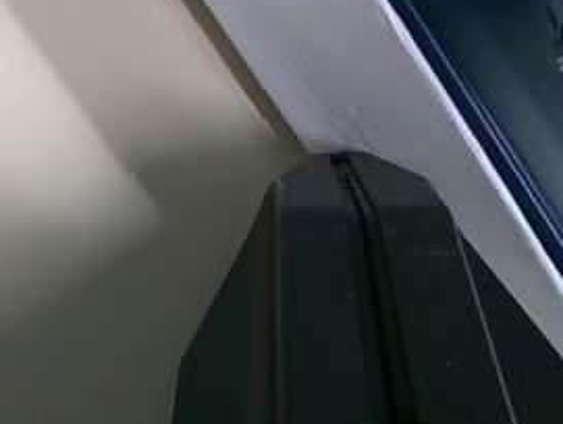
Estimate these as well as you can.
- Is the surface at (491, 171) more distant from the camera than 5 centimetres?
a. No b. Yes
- b
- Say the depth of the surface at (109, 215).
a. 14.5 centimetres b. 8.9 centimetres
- b
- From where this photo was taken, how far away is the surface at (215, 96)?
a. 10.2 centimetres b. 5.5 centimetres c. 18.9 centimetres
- a
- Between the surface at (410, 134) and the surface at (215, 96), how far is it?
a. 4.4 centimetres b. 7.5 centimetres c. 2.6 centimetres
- c
